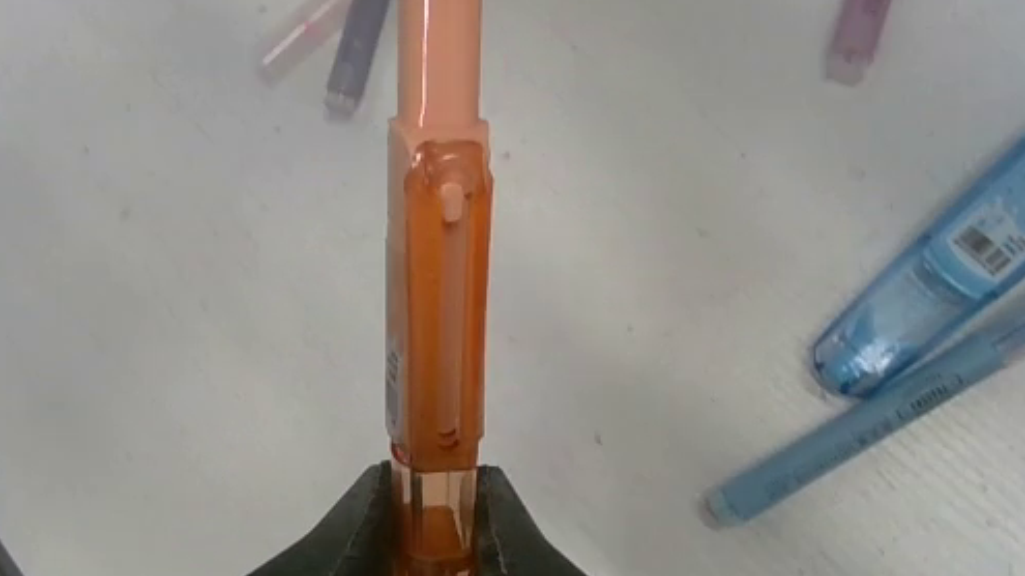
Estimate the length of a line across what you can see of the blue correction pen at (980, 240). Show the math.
Physical size ≈ 2.5 cm
Edge pixels: (952, 205), (1014, 282)
Apparent size = √((1014 − 952)² + (282 − 205)²) = 99 px
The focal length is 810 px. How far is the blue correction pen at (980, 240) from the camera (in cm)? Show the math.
Depth = focal length × physical size ÷ apparent size = 810 × 2.5 ÷ 99 = 20.5 cm
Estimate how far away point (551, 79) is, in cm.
25.7
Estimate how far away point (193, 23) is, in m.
0.308
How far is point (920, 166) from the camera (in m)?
0.219
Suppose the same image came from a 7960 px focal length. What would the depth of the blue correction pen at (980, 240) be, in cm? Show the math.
Depth = focal length × physical size ÷ apparent size = 7960 × 2.5 ÷ 99 = 201.0 cm
